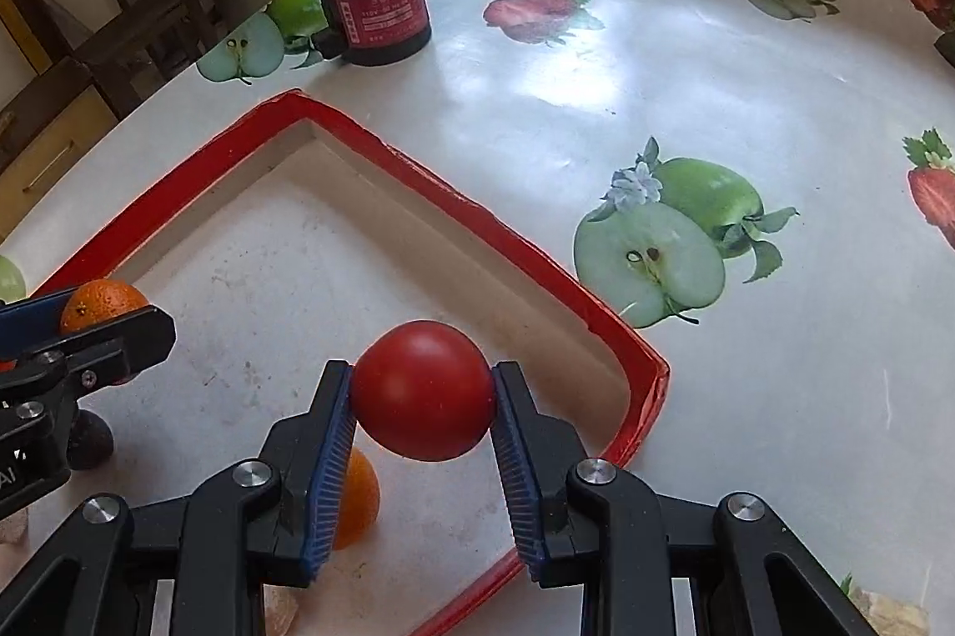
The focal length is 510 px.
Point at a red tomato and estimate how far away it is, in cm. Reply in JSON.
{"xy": [421, 390], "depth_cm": 10.1}
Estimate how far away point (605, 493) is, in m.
0.069
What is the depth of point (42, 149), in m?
1.309
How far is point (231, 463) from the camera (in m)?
0.161
